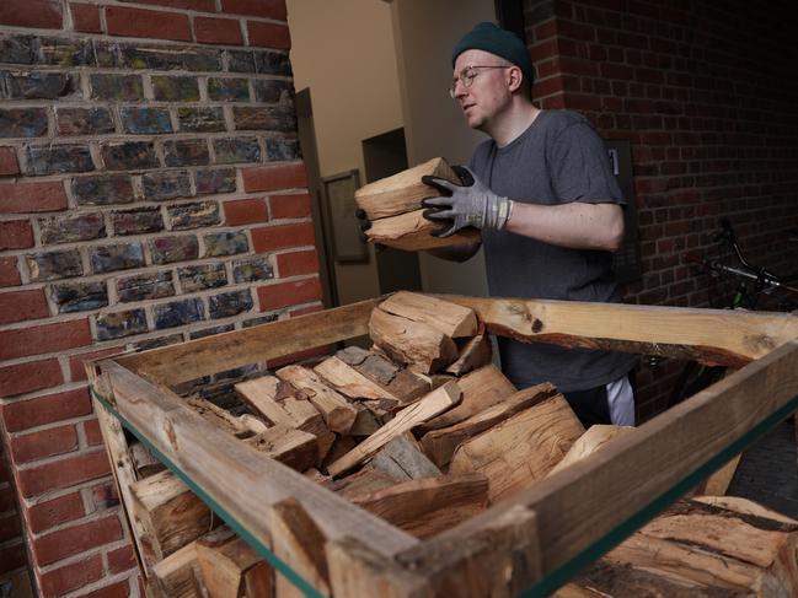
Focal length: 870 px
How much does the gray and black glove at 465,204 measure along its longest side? 0.21m.
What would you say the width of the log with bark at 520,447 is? 0.14m.
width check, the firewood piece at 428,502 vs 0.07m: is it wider Yes.
